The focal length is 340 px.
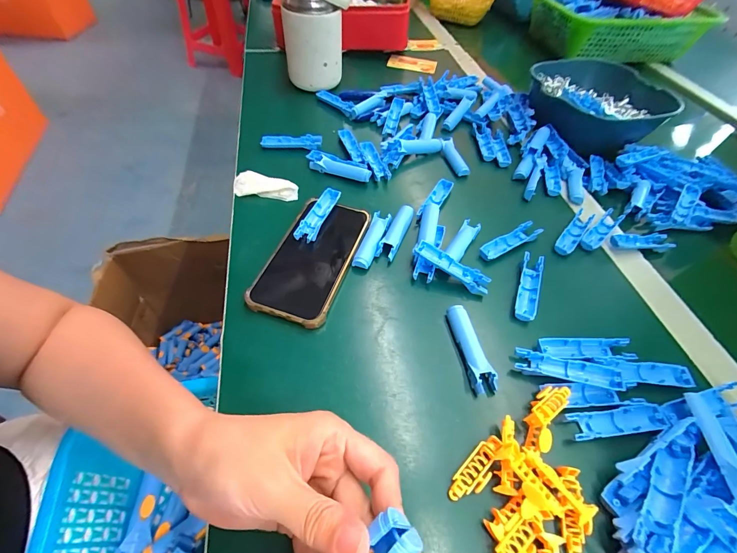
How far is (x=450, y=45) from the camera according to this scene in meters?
0.757

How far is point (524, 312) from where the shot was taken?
308 millimetres

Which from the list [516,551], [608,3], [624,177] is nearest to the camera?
[516,551]

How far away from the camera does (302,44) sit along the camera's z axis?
0.509 meters

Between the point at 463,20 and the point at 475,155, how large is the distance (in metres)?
0.720

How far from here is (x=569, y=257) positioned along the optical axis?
1.218ft

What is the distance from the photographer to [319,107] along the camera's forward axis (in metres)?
0.559

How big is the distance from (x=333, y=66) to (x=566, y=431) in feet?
1.852

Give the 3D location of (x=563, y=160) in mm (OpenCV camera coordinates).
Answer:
(262, -156, 461)

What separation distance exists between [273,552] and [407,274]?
23.5 centimetres

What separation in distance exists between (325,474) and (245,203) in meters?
0.314

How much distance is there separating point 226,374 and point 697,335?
427 mm

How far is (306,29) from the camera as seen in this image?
1.603 ft

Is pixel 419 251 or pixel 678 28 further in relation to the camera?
pixel 678 28

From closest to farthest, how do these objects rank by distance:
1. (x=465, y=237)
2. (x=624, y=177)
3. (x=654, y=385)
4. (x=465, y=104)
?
(x=654, y=385)
(x=465, y=237)
(x=624, y=177)
(x=465, y=104)

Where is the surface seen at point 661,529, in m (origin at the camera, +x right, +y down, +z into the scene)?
(0.174, 0.150, 0.203)

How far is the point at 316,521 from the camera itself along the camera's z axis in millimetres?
149

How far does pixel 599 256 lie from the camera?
378mm

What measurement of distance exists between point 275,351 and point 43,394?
0.546ft

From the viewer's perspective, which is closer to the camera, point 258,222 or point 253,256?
point 253,256

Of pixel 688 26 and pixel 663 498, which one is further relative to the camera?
pixel 688 26

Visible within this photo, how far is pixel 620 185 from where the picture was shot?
449mm

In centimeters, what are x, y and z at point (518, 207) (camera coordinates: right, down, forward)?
(18.9, -8.7, 43.2)
